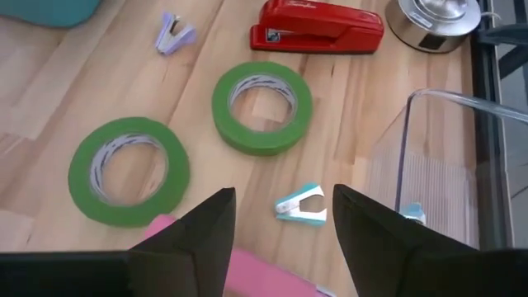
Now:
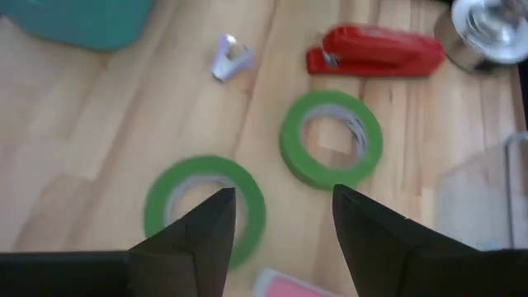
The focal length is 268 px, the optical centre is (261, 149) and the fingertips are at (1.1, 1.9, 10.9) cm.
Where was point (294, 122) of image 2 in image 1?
[225, 89]
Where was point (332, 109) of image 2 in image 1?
[267, 79]
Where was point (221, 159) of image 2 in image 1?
[149, 121]
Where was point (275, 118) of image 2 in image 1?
[211, 88]
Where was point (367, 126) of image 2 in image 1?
[298, 95]
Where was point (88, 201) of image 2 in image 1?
[26, 158]
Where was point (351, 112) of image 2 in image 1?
[284, 81]
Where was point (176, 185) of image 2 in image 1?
[103, 143]
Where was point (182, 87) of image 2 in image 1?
[127, 61]
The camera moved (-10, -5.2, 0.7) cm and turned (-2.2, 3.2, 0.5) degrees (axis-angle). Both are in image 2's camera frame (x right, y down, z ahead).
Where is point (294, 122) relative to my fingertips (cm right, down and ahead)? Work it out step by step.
Match in image 1: (225, 89)
Lens distortion: small
With the camera's turn undone = (225, 89) rotated by (2.2, -3.2, -0.5) degrees = (209, 78)
Shift in x = 209 − 294 = -85 px
Pixels from centre = 209 − 261 = -52 px
Depth = (focal length × move right − pixels from centre × move ahead) / shift = (268 × (-10) − (-52) × 0.7) / (-85) = (-2680 − (-36.4)) / (-85) = -2643.6 / (-85) = 31.1 cm
Right of the camera = (x − centre x) × depth / focal length = (294 − 261) × 31.1 / 268 = 3.8 cm
Down from the camera = (y − centre y) × depth / focal length = (122 − 149) × 31.1 / 268 = -3.1 cm
Offset = (right, down, depth) − fingertips = (3.8, -3.1, 31.1) − (1.1, 1.9, 10.9) = (2.7, -5.0, 20.2) cm
Would the fingertips close on that exact spot? no
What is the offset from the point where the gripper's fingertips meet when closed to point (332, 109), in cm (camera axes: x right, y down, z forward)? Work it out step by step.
Match in image 1: (267, 79)
Lens distortion: small
With the camera's turn undone = (267, 79) rotated by (2.2, -3.2, -0.5) degrees = (251, 68)
Shift in x = 251 − 332 = -81 px
Pixels from centre = 251 − 261 = -10 px
Depth = (focal length × move right − pixels from centre × move ahead) / shift = (268 × (-10) − (-10) × 0.7) / (-81) = (-2680 − (-7)) / (-81) = -2673 / (-81) = 33.0 cm
Right of the camera = (x − centre x) × depth / focal length = (332 − 261) × 33.0 / 268 = 8.7 cm
Down from the camera = (y − centre y) × depth / focal length = (109 − 149) × 33.0 / 268 = -4.9 cm
Offset = (right, down, depth) − fingertips = (8.7, -4.9, 33.0) − (1.1, 1.9, 10.9) = (7.6, -6.8, 22.1) cm
Would the fingertips close on that exact spot? no
